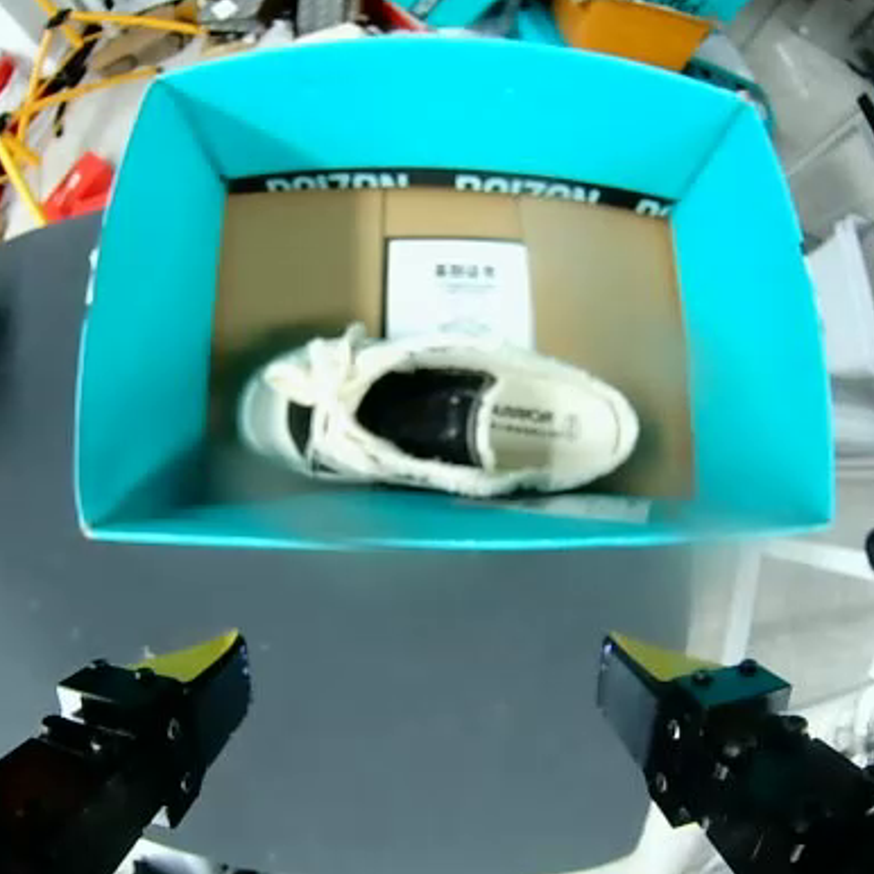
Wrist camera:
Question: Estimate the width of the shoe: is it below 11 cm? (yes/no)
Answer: Yes.

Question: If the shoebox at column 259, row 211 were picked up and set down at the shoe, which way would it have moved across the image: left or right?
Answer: right

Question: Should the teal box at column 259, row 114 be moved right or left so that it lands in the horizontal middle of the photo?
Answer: right

